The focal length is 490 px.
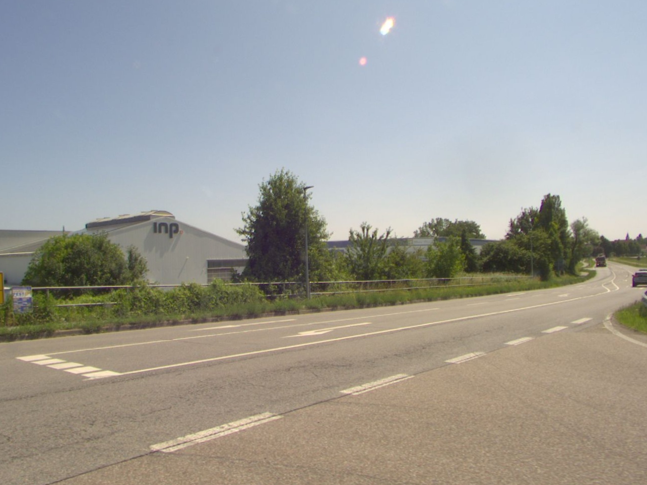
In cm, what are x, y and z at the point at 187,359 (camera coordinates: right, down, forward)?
(-247, 205, 867)

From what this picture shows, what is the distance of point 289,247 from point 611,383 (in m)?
21.7

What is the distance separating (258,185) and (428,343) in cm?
1771

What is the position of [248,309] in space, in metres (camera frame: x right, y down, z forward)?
(-2.93, 2.50, 18.85)

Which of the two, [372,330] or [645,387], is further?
[372,330]

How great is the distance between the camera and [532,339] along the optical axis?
12133 mm

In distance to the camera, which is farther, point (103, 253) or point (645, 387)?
point (103, 253)

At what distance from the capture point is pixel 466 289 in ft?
146

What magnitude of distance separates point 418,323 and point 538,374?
8.74m

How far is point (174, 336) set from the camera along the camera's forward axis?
41.6 ft

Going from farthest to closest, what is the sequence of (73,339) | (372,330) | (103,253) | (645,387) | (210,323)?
(103,253), (210,323), (372,330), (73,339), (645,387)

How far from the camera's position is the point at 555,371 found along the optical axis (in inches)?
319

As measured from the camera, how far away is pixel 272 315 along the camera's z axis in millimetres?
20007

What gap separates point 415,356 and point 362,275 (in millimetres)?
25636

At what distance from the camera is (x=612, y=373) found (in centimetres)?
803

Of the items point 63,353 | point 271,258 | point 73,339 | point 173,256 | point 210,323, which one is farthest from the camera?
point 173,256

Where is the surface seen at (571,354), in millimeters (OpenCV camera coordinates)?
(4601, 2043, 9836)

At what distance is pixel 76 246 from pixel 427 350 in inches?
939

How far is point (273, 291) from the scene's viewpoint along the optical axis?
25.0m

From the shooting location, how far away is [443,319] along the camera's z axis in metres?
17.9

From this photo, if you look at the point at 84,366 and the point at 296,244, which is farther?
the point at 296,244

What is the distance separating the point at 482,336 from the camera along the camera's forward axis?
41.3ft

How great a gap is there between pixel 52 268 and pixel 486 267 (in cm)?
5888
